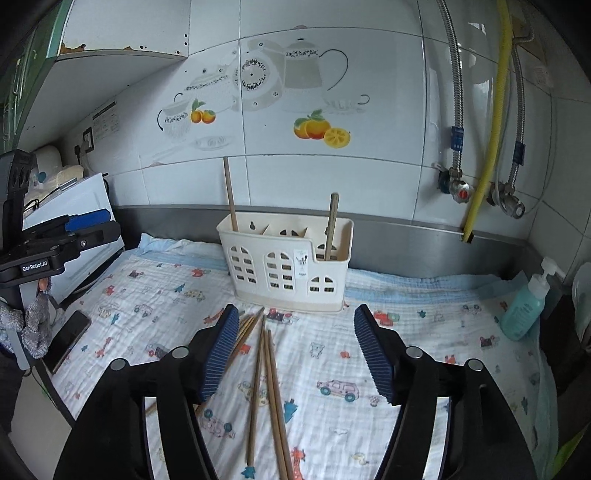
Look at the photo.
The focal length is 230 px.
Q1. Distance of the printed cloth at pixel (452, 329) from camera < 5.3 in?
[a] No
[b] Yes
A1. a

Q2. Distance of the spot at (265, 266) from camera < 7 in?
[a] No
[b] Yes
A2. a

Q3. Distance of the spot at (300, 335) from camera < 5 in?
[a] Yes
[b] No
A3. b

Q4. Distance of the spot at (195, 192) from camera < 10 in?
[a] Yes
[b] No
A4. b

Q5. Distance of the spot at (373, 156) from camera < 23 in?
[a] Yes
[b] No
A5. a

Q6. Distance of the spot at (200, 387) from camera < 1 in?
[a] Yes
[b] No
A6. b

